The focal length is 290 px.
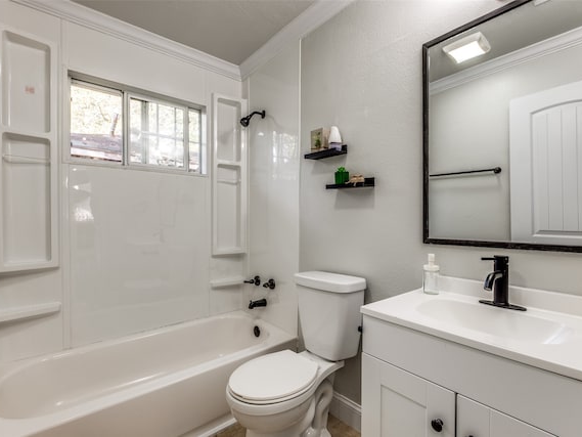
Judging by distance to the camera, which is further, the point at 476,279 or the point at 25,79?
the point at 25,79

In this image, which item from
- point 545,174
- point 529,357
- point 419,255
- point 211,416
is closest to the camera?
point 529,357

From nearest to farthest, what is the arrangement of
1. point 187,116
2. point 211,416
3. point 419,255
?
point 419,255, point 211,416, point 187,116

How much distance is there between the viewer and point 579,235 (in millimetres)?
931

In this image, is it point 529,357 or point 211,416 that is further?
point 211,416

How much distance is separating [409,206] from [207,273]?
172 centimetres

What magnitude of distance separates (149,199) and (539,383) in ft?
7.42

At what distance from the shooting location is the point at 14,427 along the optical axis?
3.82 ft

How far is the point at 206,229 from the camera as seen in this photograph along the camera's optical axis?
241cm

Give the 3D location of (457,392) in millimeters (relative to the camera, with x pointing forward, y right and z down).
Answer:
(802, 477, 497)

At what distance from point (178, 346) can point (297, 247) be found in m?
1.17

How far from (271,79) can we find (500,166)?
5.75ft

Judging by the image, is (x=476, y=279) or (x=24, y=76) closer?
(x=476, y=279)

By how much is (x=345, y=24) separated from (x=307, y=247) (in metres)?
1.40

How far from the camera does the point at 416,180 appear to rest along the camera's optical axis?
1365mm

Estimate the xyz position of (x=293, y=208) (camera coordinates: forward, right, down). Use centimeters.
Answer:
(206, 2, -7)

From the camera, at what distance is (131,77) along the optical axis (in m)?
2.07

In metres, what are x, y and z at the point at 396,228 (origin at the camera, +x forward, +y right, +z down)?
(1.44, 0.54, 0.05)

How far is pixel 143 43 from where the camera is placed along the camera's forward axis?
2.11 metres

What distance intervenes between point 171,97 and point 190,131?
0.95 feet

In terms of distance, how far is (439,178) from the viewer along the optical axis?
1.29m

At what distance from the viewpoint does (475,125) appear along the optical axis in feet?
3.91

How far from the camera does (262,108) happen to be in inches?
93.3
